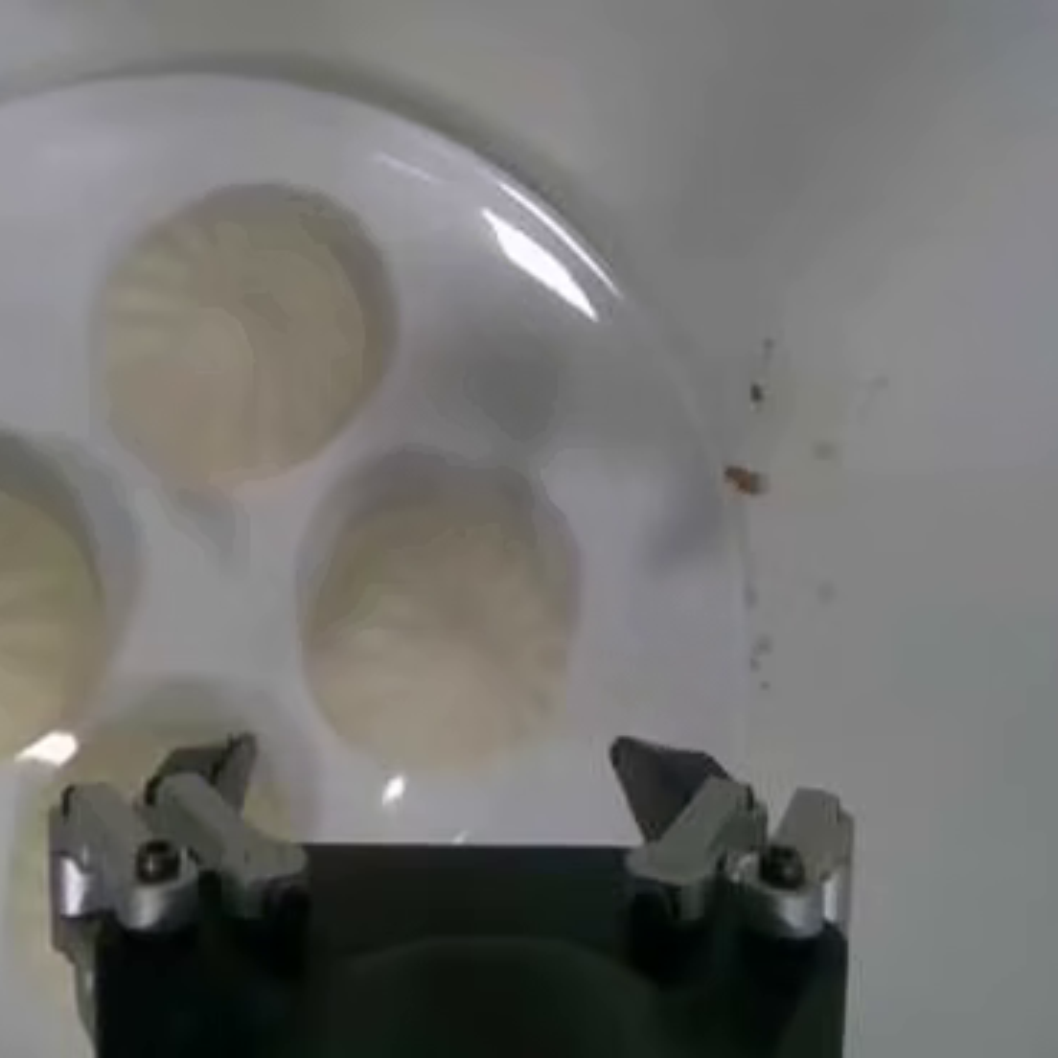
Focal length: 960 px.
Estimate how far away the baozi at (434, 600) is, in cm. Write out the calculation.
True size ≈ 8.3 cm
Edges: (428, 499), (446, 769)
Size in pixels = √((446 - 428)² + (769 - 499)²) = 271 px
Distance = focal length · true size / size in pixels = 960 · 8.3 / 271 = 29.4 cm
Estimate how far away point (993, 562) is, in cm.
32.3
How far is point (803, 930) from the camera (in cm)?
14.5
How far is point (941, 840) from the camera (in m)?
0.32
